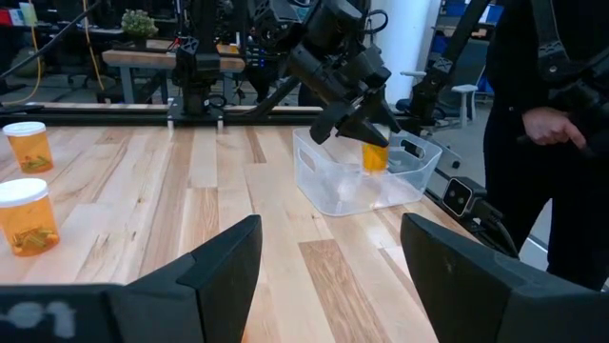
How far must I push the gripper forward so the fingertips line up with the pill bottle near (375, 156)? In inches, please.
approx. 14.3 inches
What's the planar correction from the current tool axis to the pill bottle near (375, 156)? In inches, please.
right by 3.7 inches and down by 3.2 inches
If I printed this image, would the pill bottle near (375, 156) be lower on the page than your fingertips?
no
